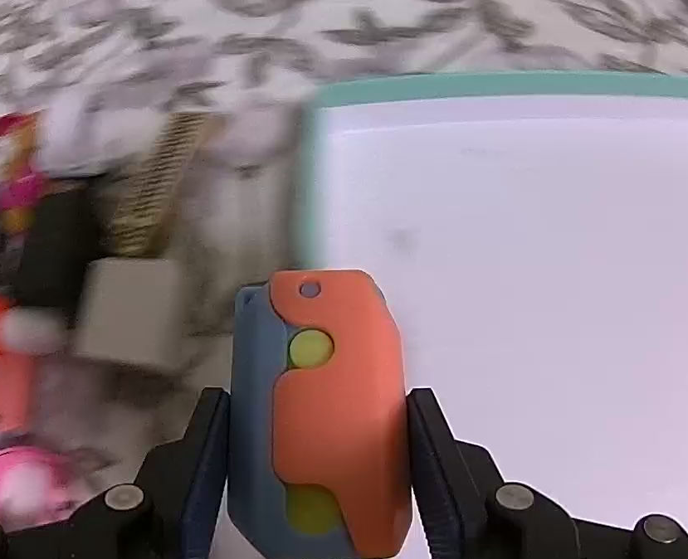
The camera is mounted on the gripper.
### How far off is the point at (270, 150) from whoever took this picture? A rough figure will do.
234 millimeters

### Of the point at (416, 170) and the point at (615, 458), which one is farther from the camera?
the point at (416, 170)

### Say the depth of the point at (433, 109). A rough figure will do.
218 millimeters

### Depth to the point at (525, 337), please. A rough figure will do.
187 millimeters

